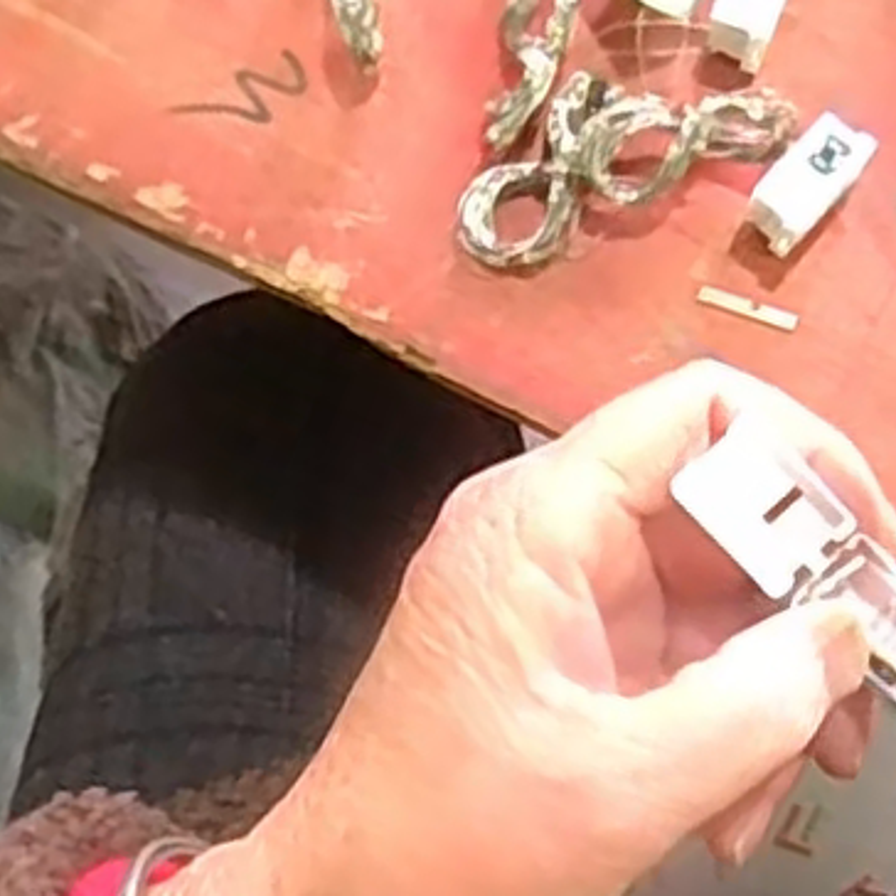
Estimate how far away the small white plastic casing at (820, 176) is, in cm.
30.8
